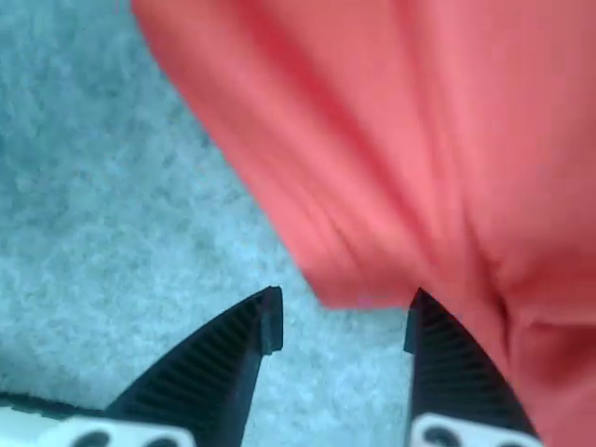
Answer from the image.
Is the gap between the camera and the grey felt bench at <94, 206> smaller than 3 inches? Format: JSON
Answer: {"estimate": false}
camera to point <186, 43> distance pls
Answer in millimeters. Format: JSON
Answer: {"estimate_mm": 111}
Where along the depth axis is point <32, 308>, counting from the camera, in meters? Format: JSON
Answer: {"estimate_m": 0.167}
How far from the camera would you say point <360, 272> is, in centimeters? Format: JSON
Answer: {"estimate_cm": 14.2}
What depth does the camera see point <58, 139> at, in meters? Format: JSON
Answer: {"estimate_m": 0.127}
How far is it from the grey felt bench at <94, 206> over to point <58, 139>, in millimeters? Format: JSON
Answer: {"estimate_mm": 23}
